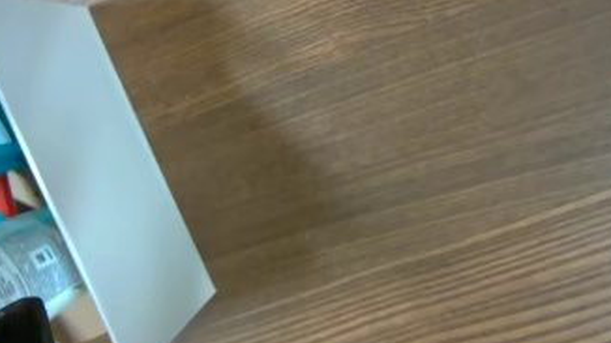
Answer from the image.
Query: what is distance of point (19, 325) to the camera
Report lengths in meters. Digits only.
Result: 0.091
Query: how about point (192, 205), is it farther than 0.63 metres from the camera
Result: no
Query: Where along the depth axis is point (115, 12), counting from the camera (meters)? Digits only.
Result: 0.356
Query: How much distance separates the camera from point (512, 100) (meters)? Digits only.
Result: 0.319
